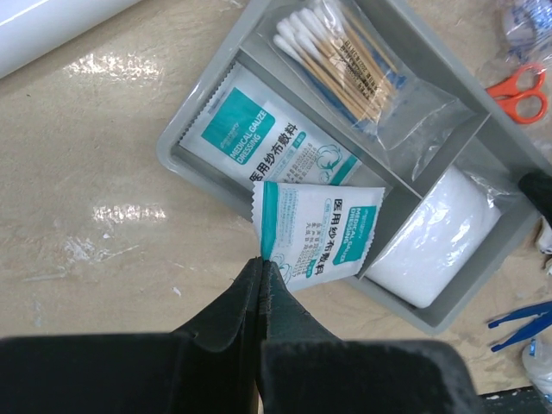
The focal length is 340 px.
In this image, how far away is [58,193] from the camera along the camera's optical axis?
198mm

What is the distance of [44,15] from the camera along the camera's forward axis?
14.8 centimetres

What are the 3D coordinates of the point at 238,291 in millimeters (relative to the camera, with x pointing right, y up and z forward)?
(-13, -25, 104)

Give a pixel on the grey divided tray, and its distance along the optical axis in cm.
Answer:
[172,151], 17.7 cm

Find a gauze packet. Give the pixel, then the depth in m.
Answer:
[272,142], 0.212 m

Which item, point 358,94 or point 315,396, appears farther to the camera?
point 358,94

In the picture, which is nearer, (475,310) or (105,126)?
(105,126)

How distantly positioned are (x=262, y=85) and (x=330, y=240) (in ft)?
0.332

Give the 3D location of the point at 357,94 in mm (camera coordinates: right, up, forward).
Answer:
(49, 74, 214)

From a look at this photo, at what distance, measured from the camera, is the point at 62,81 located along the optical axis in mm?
182

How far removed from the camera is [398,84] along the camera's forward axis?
0.726 feet

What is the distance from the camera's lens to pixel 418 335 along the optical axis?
0.937 feet

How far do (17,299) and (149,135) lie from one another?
0.134 metres

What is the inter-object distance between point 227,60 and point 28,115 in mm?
116

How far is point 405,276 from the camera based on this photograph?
23.6cm

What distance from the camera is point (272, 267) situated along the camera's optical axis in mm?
130

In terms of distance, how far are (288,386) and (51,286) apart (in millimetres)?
235

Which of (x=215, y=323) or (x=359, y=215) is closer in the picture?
(x=215, y=323)

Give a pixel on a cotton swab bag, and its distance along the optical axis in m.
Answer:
(345, 56), 0.200 m

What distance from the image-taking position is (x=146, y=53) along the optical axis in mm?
187
